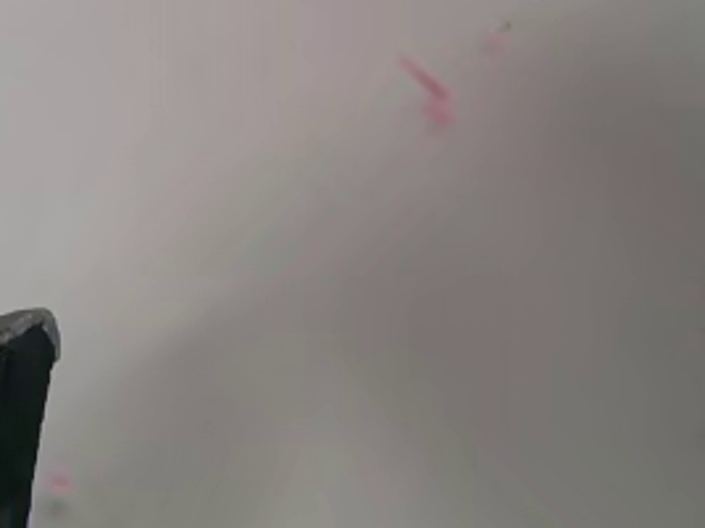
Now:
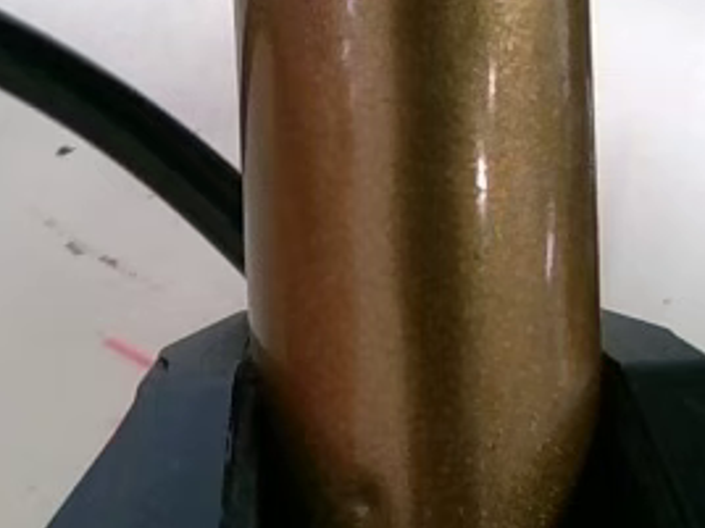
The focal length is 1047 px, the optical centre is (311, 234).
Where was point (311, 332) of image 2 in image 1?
moved
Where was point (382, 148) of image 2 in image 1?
moved
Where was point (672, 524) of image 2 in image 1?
on the gripper
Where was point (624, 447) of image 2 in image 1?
on the gripper
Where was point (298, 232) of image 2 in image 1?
moved
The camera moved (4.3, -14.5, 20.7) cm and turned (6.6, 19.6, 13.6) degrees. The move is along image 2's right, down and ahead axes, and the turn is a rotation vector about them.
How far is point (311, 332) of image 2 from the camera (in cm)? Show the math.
Match in image 1: it moved, so can't triangulate
Estimated depth ≈ 7.0 cm
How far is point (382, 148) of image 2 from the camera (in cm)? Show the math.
Match in image 1: it moved, so can't triangulate
Estimated depth ≈ 6.8 cm
